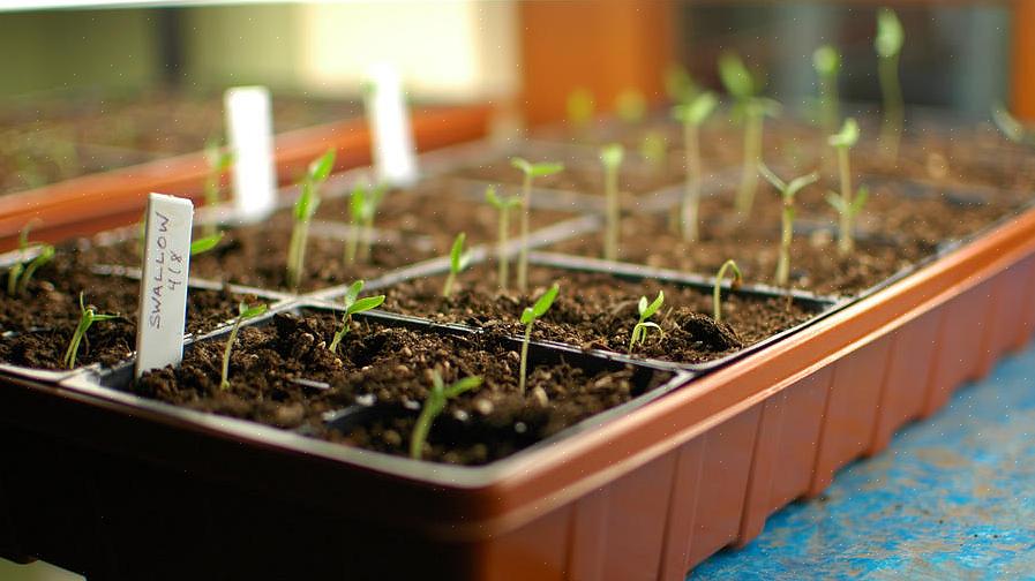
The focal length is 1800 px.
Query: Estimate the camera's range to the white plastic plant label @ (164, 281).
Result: 0.528 m
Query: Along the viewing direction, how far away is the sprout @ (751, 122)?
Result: 0.834 m
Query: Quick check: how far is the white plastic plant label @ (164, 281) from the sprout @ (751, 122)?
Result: 0.380 m
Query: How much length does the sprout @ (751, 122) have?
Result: 0.075 m
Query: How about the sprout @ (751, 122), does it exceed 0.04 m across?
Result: No
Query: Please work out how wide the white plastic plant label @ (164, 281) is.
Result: 0.013 m
